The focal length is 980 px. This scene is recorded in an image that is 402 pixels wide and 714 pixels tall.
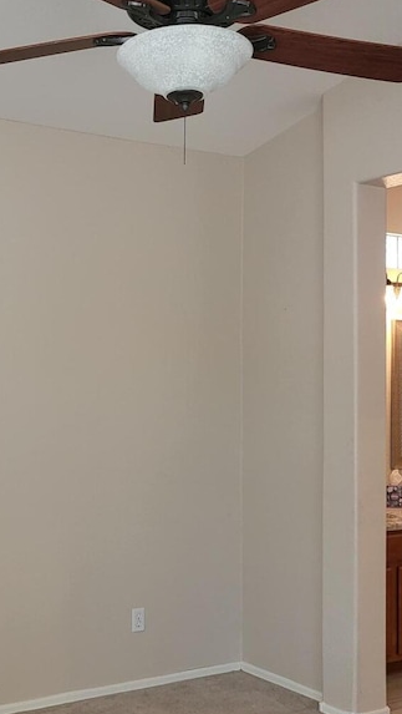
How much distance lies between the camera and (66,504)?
446 cm

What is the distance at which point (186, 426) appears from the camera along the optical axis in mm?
4892

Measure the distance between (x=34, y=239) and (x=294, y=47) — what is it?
2321 millimetres

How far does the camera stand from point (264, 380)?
4972mm

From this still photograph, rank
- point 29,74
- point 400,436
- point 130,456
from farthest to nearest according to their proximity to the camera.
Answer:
point 400,436
point 130,456
point 29,74

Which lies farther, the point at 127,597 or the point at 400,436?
the point at 400,436

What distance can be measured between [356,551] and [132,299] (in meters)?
1.56

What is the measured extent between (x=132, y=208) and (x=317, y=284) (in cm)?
96

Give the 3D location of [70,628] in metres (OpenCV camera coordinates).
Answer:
(-0.60, 1.25, 4.46)

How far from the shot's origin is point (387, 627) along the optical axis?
483 centimetres

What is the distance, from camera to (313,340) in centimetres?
467

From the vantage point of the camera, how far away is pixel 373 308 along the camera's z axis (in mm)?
4370

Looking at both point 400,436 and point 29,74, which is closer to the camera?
point 29,74

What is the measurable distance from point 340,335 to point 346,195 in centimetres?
62

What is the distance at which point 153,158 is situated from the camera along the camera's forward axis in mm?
4811

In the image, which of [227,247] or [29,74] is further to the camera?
[227,247]

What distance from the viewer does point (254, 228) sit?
16.7 feet

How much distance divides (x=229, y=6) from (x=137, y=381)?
286 centimetres

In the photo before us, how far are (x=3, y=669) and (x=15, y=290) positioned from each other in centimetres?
168

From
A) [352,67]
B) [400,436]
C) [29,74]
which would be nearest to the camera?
[352,67]

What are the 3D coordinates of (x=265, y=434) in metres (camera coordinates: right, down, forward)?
(0.32, 0.39, 4.95)

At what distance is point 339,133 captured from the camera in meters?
4.40

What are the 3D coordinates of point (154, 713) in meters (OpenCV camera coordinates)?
(-0.21, 1.58, 4.33)
